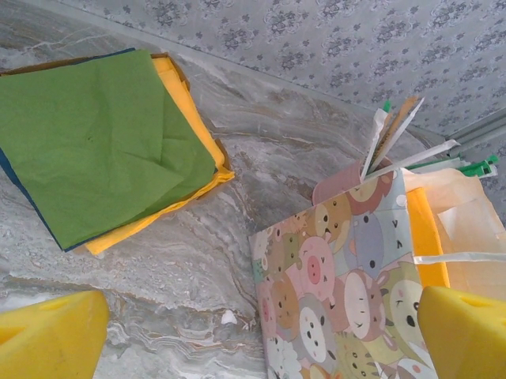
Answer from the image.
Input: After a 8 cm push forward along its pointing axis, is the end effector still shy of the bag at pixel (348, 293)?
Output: yes
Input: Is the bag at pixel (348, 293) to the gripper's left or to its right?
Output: right
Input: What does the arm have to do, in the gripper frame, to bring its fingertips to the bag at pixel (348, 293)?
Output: right by 7.4 cm, then down by 11.8 cm, then forward by 12.8 cm
